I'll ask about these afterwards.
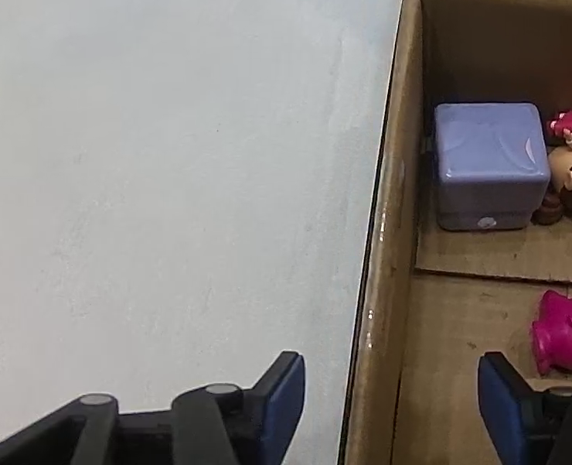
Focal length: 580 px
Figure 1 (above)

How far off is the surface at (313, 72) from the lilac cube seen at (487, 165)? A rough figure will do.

Approx. 131 mm.

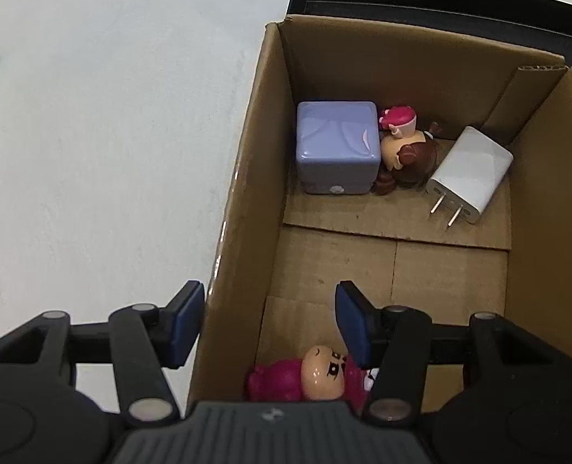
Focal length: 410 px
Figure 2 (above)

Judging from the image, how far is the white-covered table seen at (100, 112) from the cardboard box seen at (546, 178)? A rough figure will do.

Approx. 309 mm.

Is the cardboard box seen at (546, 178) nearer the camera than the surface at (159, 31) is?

Yep.

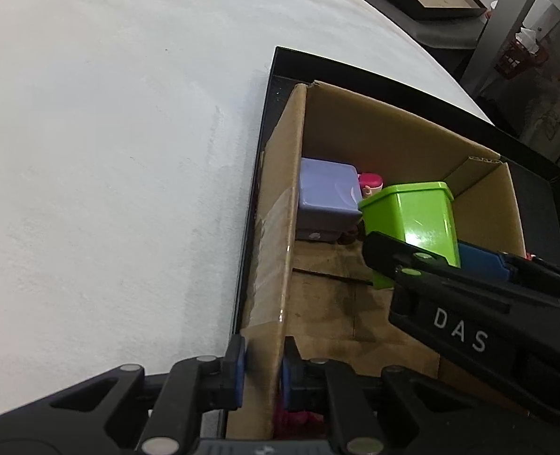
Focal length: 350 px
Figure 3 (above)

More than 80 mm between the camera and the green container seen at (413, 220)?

Yep.

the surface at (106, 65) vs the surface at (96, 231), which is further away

The surface at (106, 65).

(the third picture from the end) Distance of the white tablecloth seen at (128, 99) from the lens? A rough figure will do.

Approx. 323 mm.

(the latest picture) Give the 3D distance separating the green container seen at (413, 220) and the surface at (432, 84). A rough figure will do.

Approx. 311 mm.

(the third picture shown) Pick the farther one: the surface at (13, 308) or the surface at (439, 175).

The surface at (439, 175).

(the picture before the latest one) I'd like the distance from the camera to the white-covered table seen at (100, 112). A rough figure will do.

Approx. 290 mm.

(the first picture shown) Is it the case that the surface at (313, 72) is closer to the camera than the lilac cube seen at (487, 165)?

Nope.

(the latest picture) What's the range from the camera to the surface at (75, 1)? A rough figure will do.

Approx. 313 mm.

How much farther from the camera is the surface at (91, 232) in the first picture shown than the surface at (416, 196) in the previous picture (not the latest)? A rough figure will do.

57 mm.

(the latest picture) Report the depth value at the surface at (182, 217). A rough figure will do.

Approx. 231 mm.

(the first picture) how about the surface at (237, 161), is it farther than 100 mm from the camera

Yep.

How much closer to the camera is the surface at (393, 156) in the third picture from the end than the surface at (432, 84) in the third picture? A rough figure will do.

220 mm.

